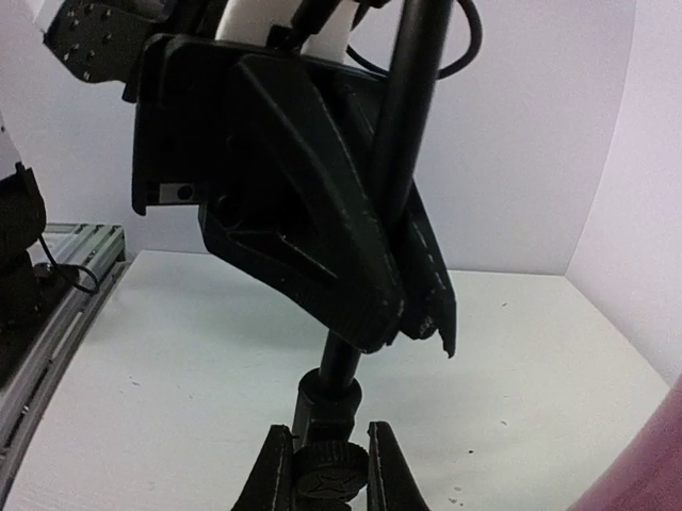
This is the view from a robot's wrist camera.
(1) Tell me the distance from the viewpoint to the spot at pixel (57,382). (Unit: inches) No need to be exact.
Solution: About 10 in
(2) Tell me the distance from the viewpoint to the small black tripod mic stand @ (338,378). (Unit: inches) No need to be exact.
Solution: About 4 in
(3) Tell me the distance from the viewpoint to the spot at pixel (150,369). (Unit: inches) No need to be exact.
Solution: About 11 in
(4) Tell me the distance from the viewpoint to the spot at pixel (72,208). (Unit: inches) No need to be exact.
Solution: About 17 in
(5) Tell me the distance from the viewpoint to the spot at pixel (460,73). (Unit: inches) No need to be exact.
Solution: About 16 in
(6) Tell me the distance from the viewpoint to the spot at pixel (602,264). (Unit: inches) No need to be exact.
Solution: About 20 in
